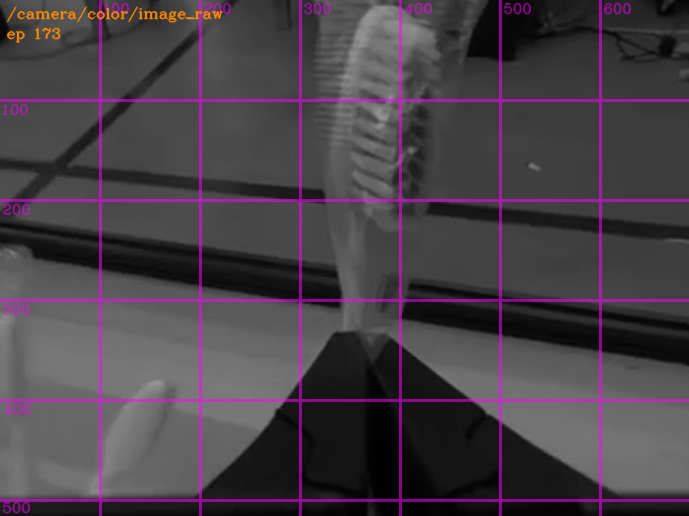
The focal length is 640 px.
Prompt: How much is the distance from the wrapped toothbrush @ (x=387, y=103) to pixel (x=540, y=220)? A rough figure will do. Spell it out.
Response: One hundred eighty-seven centimetres

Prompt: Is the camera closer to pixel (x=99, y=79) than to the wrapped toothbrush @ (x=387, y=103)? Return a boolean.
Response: False

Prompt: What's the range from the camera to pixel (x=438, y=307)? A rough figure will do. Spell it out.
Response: Forty centimetres

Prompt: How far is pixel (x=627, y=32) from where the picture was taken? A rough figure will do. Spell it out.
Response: Two hundred eighty-eight centimetres

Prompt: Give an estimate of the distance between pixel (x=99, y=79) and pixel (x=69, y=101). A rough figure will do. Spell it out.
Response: Twenty-one centimetres

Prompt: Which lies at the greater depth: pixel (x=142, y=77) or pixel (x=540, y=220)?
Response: Pixel (x=142, y=77)

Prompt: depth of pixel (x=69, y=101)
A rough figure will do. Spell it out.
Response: Two hundred fifty-five centimetres

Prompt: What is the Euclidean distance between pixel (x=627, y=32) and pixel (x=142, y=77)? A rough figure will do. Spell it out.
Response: Two hundred fifteen centimetres

